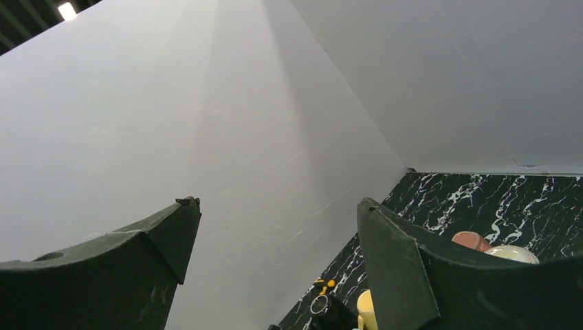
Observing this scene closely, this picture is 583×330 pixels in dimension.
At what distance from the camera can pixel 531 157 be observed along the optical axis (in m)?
0.697

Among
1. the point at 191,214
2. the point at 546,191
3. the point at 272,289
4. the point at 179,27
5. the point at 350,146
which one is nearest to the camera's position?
the point at 191,214

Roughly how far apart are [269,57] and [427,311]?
2.907 ft

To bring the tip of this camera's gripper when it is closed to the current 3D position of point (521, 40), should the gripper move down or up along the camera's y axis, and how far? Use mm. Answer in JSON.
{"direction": "up", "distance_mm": 259}

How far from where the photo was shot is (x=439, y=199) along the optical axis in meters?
0.838

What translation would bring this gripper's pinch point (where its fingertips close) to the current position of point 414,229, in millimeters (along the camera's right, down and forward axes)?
(48, 3, -52)

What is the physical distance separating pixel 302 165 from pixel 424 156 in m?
0.406

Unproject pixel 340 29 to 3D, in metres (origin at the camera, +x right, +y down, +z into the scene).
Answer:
(0.140, -0.399, 0.857)

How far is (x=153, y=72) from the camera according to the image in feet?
2.451

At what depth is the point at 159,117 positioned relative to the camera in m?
0.753

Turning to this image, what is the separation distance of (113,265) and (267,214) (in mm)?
800

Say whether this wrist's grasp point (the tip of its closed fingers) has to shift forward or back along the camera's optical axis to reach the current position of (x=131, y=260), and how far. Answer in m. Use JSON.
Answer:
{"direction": "back", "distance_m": 0.063}

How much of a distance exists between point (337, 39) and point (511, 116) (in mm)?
503

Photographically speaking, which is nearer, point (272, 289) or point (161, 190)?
point (161, 190)

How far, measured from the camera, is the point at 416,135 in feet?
3.073

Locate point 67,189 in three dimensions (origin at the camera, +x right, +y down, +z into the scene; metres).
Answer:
(-0.512, 0.049, 0.674)

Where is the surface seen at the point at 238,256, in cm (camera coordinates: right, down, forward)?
(-14.9, 24.9, 83.5)

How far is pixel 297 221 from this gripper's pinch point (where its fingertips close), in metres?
0.775

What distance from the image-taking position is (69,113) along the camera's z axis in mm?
675

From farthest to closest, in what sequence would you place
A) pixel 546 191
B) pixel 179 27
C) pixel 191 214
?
1. pixel 179 27
2. pixel 546 191
3. pixel 191 214

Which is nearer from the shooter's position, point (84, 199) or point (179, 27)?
point (84, 199)

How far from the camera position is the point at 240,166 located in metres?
0.838

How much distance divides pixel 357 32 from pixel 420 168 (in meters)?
0.500

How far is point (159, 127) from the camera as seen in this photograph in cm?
75.2

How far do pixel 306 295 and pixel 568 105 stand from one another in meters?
0.771

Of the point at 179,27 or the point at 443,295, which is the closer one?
the point at 443,295

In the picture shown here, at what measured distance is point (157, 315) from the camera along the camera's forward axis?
4.04 inches
